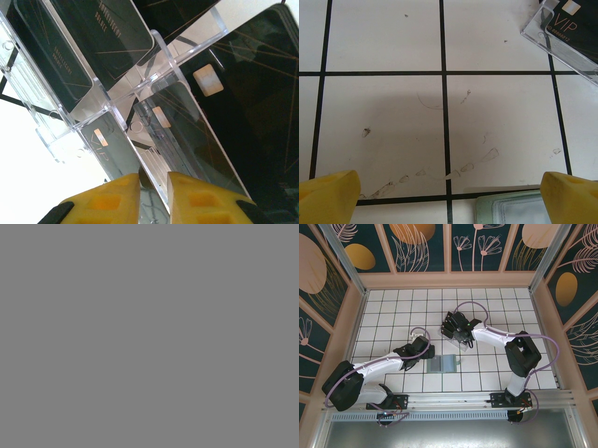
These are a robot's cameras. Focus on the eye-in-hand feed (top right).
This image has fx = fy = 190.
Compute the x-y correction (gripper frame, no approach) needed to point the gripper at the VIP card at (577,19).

right 10.6 centimeters, up 7.5 centimeters

